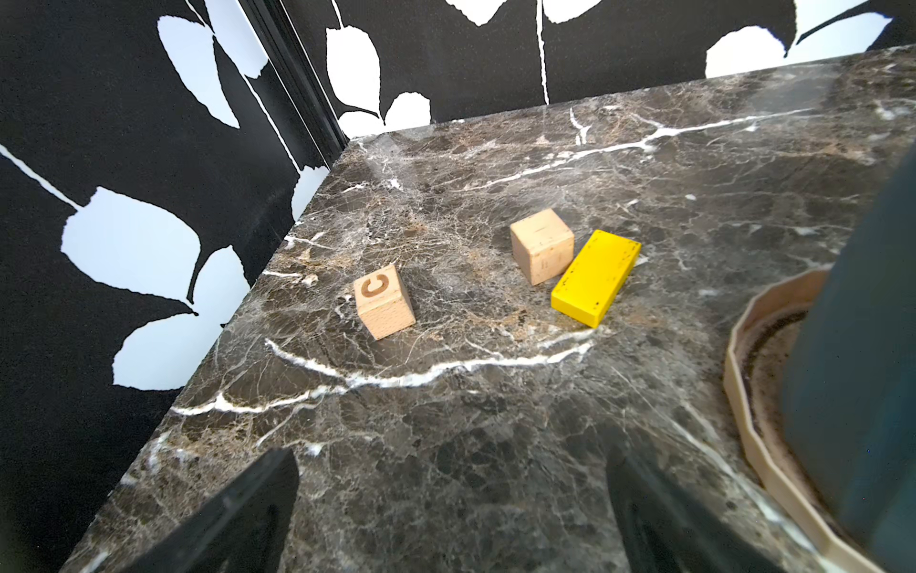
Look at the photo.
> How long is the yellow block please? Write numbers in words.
Six centimetres
